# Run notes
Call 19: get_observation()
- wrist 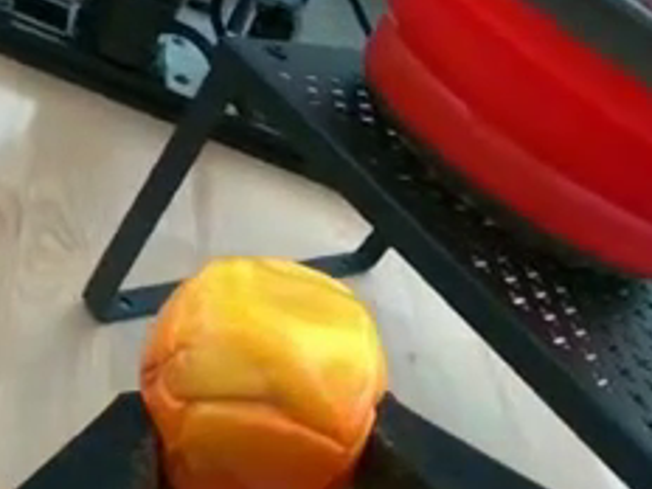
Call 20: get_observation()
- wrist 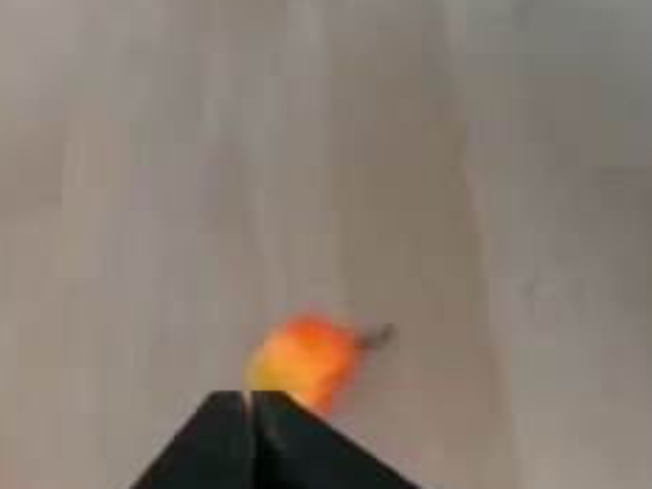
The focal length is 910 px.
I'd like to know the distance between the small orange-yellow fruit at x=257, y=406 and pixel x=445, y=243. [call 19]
20.4 centimeters
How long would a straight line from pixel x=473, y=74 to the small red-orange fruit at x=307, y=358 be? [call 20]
16.3 centimeters
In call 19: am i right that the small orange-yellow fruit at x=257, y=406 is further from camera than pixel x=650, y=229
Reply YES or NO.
NO
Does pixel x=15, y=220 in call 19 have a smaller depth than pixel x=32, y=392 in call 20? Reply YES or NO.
NO
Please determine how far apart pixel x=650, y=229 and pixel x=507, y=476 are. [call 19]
23.3 centimeters
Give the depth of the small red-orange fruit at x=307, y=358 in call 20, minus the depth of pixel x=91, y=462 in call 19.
16.4 centimeters
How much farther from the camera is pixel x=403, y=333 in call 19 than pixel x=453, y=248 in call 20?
20.5 centimeters
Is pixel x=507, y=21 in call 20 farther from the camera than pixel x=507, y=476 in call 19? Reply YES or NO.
YES
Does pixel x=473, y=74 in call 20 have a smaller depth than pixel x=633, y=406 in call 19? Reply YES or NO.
NO
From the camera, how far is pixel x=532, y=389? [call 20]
28.5 centimeters
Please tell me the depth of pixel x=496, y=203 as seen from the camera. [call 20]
32.6 centimeters
